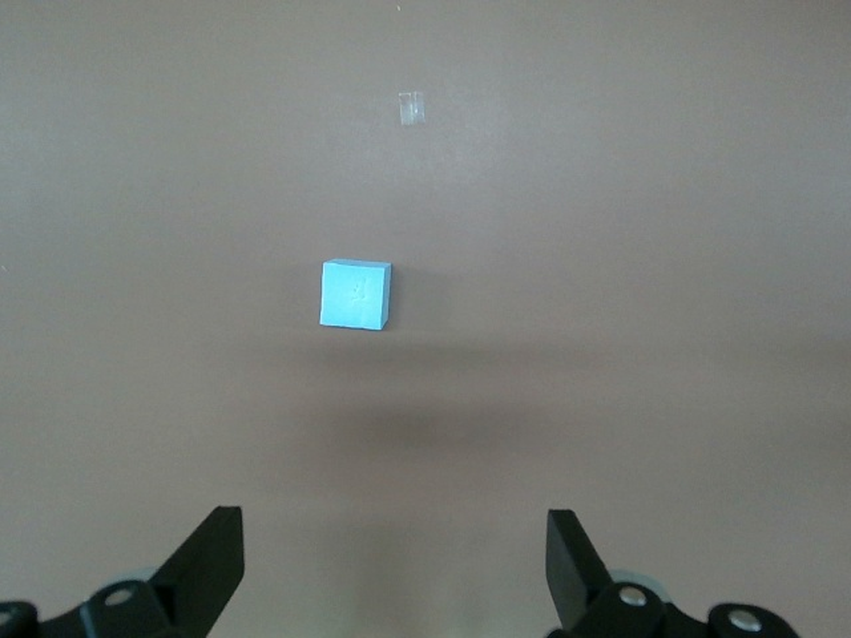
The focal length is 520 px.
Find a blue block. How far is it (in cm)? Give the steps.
Pixel: (355, 286)
Endpoints: (353, 328), (357, 260)
Apparent size = √((357 - 353)² + (328 - 260)²) = 68 px
True size ≈ 6.5 cm
Depth = focal length · true size / apparent size = 520 · 6.5 / 68 = 49.7 cm
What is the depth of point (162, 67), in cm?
51.3
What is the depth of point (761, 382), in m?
0.55
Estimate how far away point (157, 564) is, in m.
0.62
